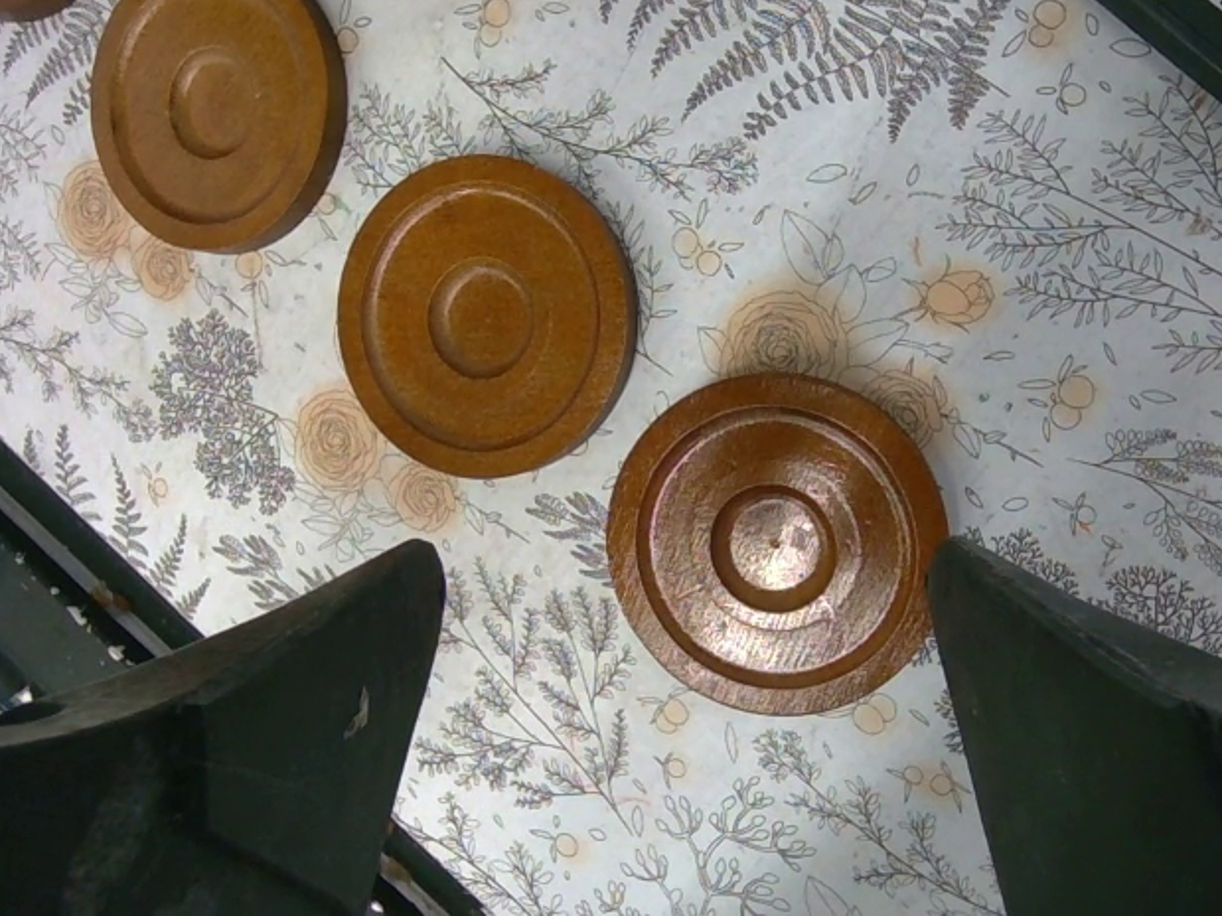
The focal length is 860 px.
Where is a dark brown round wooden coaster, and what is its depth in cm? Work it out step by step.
Location: (776, 535)
Edges: (744, 707), (804, 377)
Apparent span = sqrt((804 - 744)^2 + (707 - 377)^2) = 335 px
Actual span: about 10.8 cm
Depth = focal length * actual span / apparent span = 860 * 10.8 / 335 = 27.7 cm
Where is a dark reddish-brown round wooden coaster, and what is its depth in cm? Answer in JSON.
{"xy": [218, 66], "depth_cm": 31.6}
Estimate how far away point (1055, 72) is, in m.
0.246
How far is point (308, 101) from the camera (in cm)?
30.3
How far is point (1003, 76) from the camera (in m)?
0.249
